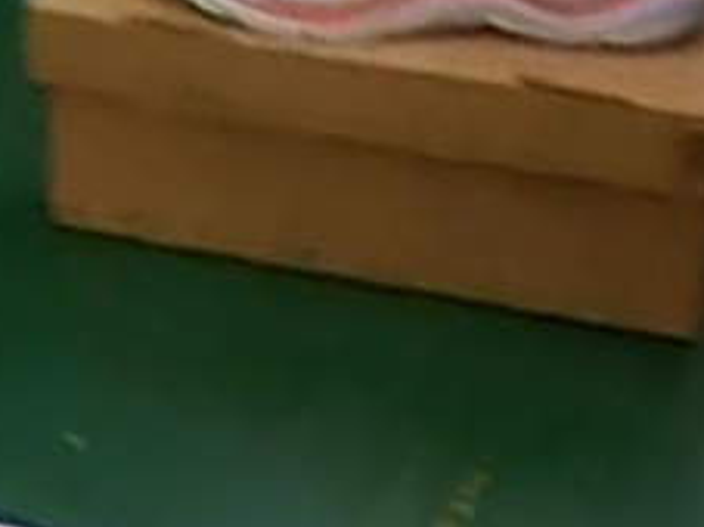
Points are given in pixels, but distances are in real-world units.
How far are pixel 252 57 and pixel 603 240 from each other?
0.17 meters

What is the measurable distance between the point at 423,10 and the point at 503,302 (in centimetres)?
13.9

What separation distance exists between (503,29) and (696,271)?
0.432 feet

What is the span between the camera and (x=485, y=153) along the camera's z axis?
0.92 meters

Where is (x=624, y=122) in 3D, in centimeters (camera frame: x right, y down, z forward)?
(11.1, -5.7, 88.4)

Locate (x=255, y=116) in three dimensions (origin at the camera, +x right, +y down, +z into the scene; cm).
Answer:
(-4.2, -6.4, 94.6)

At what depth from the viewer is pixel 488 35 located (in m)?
0.92

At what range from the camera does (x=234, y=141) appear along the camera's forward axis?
95.8cm

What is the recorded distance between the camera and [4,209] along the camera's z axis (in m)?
1.00

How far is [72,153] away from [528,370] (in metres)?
0.23

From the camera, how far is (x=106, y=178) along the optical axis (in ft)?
3.24

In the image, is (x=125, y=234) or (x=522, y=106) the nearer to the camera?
(x=522, y=106)

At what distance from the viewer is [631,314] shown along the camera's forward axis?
37.50 inches

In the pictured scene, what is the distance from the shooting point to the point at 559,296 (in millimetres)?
957

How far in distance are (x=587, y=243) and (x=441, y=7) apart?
4.67 inches

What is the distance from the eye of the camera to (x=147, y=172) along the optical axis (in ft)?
3.22

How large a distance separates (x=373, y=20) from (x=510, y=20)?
58 mm

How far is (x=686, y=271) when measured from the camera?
927 millimetres

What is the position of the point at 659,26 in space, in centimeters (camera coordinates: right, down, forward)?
(13.1, -10.1, 92.8)
